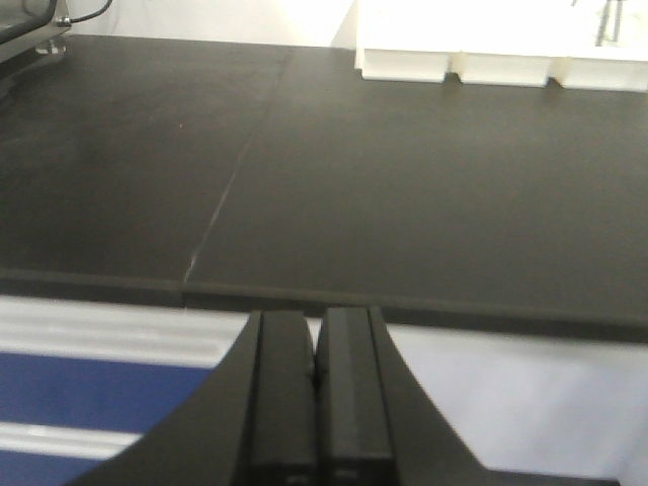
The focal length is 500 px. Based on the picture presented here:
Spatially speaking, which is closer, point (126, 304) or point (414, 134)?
point (126, 304)

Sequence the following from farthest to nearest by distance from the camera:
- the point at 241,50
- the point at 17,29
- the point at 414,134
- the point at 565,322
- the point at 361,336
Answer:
1. the point at 241,50
2. the point at 17,29
3. the point at 414,134
4. the point at 565,322
5. the point at 361,336

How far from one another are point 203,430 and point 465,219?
1.357 ft

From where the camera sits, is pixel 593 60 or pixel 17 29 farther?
pixel 17 29

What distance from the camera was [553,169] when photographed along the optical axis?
0.550 meters

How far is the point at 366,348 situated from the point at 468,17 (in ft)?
3.172

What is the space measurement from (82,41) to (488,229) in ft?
2.793

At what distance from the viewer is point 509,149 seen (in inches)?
23.23

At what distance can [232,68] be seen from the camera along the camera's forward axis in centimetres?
83.8

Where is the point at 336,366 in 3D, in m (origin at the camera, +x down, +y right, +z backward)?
(0.027, 0.004, -0.093)

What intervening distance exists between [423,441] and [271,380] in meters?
0.031

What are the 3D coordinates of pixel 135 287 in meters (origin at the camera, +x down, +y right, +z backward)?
(0.049, -0.132, -0.372)

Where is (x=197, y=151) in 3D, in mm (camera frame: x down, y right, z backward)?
(-77, -129, -560)

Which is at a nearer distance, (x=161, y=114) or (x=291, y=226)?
(x=291, y=226)

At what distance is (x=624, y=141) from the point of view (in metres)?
0.630

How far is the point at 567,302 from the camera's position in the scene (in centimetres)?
36.4

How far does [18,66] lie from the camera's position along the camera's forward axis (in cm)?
78.9

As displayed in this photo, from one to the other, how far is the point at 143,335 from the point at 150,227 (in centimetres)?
9.1

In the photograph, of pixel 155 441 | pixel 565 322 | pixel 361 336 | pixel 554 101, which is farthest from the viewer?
pixel 554 101

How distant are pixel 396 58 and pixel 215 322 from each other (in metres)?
0.563

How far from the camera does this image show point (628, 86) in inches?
30.79

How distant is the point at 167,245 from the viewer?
1.345 feet

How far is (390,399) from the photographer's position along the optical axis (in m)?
0.083
